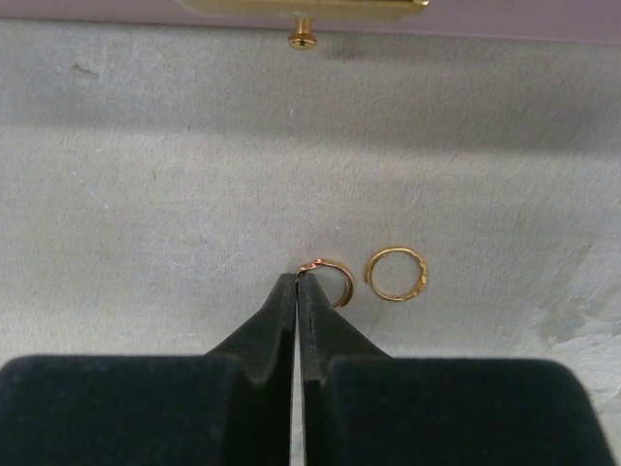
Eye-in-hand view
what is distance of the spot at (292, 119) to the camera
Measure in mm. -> 135 millimetres
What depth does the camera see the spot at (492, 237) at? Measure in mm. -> 146 millimetres
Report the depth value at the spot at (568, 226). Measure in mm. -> 144 millimetres
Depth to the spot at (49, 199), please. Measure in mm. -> 145 millimetres
